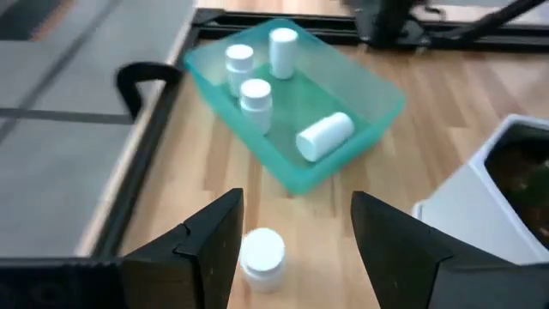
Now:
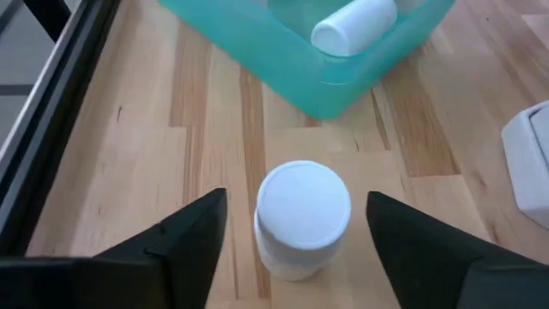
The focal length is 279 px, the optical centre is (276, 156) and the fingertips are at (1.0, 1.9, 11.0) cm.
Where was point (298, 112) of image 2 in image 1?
[283, 188]
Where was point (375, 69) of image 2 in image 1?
[333, 165]
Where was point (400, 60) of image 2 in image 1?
[355, 157]
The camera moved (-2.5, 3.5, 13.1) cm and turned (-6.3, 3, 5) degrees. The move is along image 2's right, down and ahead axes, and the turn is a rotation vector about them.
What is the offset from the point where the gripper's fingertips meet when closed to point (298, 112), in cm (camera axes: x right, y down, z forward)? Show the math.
In image 1: (283, 188)
Lens distortion: small
Corrected for the turn = (283, 188) rotated by (6.3, -3, -5) degrees = (270, 157)
Shift in y = 157 - 112 = 45 px
Pixels from centre = 157 - 156 = 1 px
Depth = (focal length × move down - pixels from centre × move ahead) / shift = (279 × 3.5 - 1 × 13.1) / 45 = (976.5 - 13.1) / 45 = 963.4 / 45 = 21.4 cm
Right of the camera = (x - centre x) × depth / focal length = (298 - 276) × 21.4 / 279 = 1.7 cm
Down from the camera = (y - centre y) × depth / focal length = (112 - 156) × 21.4 / 279 = -3.4 cm
From the fingertips = (right, down, depth) - fingertips = (1.7, -3.4, 21.4) - (1.0, 1.9, 11.0) = (0.7, -5.3, 10.4) cm
Between the fingers? no
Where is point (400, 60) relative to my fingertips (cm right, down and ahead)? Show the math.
In image 1: (355, 157)
Lens distortion: small
Corrected for the turn = (355, 157) rotated by (6.3, -3, -5) degrees = (338, 120)
Shift in x = 338 - 400 = -62 px
Pixels from centre = 338 - 276 = 62 px
Depth = (focal length × move right - pixels from centre × move ahead) / shift = (279 × (-2.5) - 62 × 13.1) / (-62) = (-697.5 - 812.2) / (-62) = -1509.7 / (-62) = 24.4 cm
Right of the camera = (x - centre x) × depth / focal length = (400 - 276) × 24.4 / 279 = 10.8 cm
Down from the camera = (y - centre y) × depth / focal length = (60 - 156) × 24.4 / 279 = -8.4 cm
From the fingertips = (right, down, depth) - fingertips = (10.8, -8.4, 24.4) - (1.0, 1.9, 11.0) = (9.8, -10.3, 13.4) cm
Between the fingers? no
